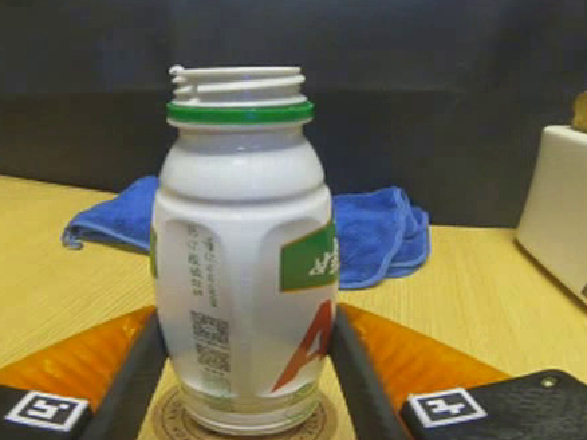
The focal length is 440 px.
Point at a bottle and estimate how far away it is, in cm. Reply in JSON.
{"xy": [244, 228], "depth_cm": 10.5}
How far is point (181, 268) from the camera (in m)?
0.115
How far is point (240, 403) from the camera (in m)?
0.130
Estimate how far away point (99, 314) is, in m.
0.292
